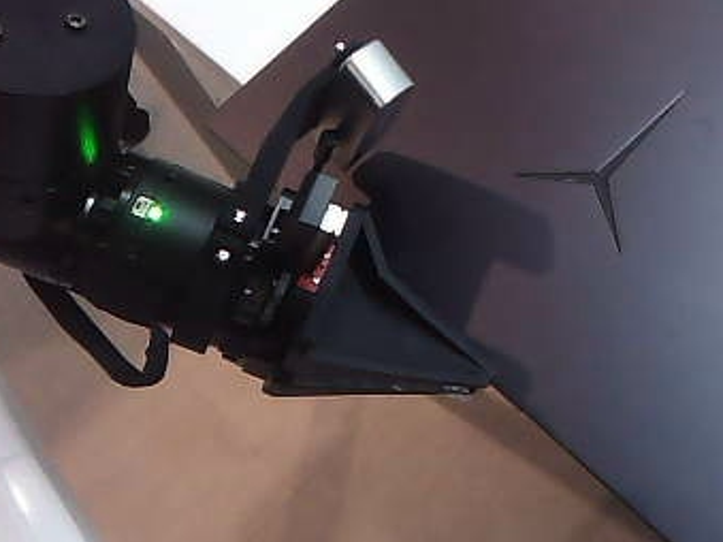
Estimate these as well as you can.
(1) What is the depth value of the brown floor at (412, 504) in mm?
Solution: 1154 mm
(2) I'm trying to tell which is farther from the camera, the angular Y-shaped emblem at (604, 176) or pixel (92, 474).
Solution: pixel (92, 474)
(3) I need to know which is nearer the camera, pixel (15, 519) or pixel (427, 472).
Solution: pixel (15, 519)
